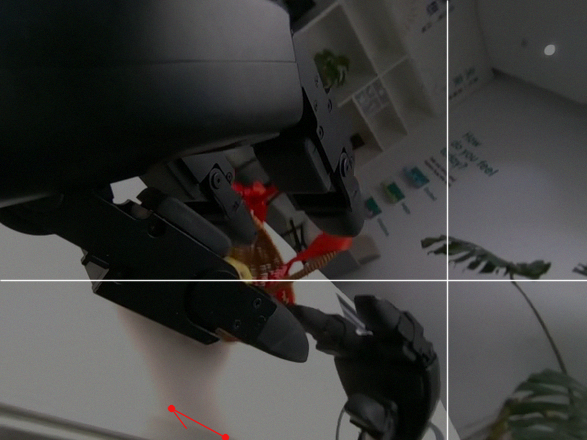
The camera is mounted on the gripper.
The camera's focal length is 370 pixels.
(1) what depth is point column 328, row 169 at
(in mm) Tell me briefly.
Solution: About 141 millimetres from the camera.
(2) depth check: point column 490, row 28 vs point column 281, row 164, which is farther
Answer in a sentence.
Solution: Point column 490, row 28 is deeper.
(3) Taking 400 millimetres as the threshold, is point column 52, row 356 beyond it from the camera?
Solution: no
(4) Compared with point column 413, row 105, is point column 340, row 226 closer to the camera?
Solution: yes
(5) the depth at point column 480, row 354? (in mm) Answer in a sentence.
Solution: The camera is 2317 millimetres from point column 480, row 354.
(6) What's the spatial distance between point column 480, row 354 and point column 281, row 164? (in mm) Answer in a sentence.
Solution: The distance is about 2628 millimetres.
